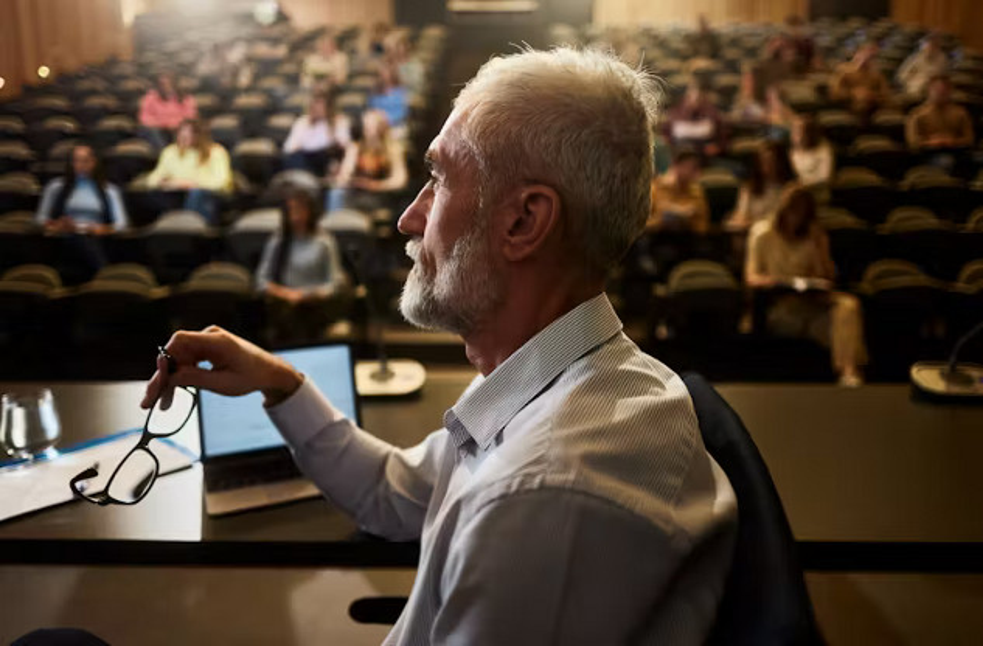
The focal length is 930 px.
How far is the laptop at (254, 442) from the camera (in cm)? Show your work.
Endpoints: (279, 350), (279, 505)
True span ≈ 27.0 cm
Span in pixels = 505 − 350 = 155 px
Depth = focal length × true span ÷ span in pixels = 930 × 27.0 ÷ 155 = 162.0 cm
